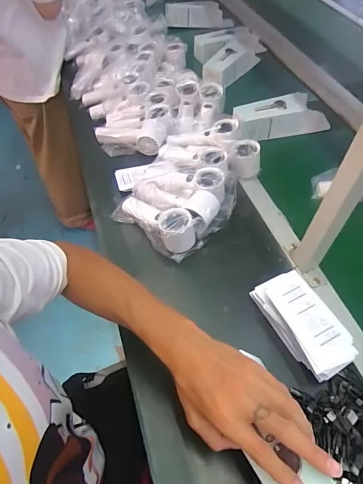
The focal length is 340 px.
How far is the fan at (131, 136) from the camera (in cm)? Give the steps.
Endpoints: (95, 135), (168, 135)
Actual size ≈ 16.2 cm
Size in the image = 168 − 95 = 73 px
Depth = focal length × actual size ÷ size in the image = 340 × 16.2 ÷ 73 = 75.5 cm
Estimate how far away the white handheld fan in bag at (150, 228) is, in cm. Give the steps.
Endpoints: (120, 203), (190, 253)
Actual size ≈ 15.5 cm
Size in the image = √((190 − 120)² + (253 − 203)²) = 86 px
Depth = focal length × actual size ÷ size in the image = 340 × 15.5 ÷ 86 = 61.3 cm
